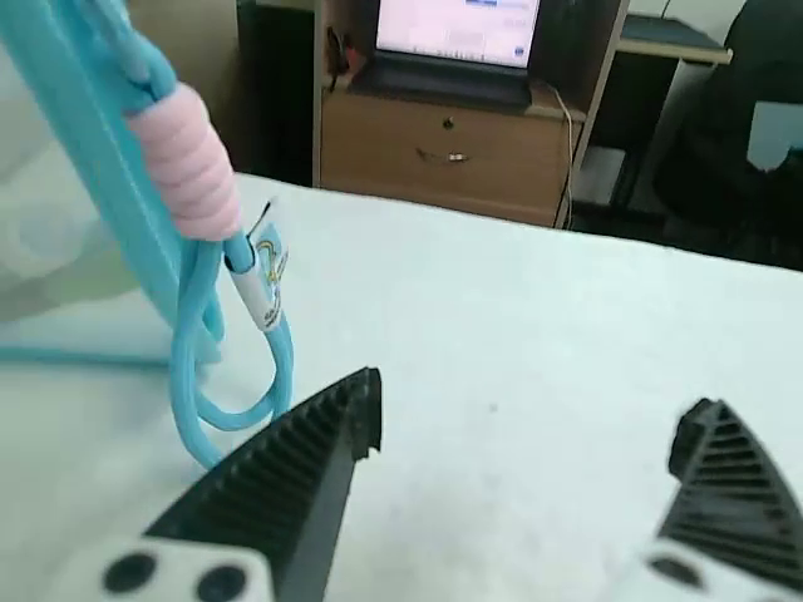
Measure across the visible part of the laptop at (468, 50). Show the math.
True span ~ 34.1 cm
Opposite edges: (377, 42), (528, 56)
Span in pixels = sqrt((528 - 377)**2 + (56 - 42)**2) = 152 px
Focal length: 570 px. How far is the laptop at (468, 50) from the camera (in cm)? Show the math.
Depth = focal length * true span / span in pixels = 570 * 34.1 / 152 = 127.9 cm
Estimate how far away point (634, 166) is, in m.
1.621
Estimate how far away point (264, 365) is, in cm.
24.7
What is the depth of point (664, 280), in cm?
32.9
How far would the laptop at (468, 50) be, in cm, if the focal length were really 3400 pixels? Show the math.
Depth = focal length * true span / span in pixels = 3400 * 34.1 / 152 = 762.8 cm
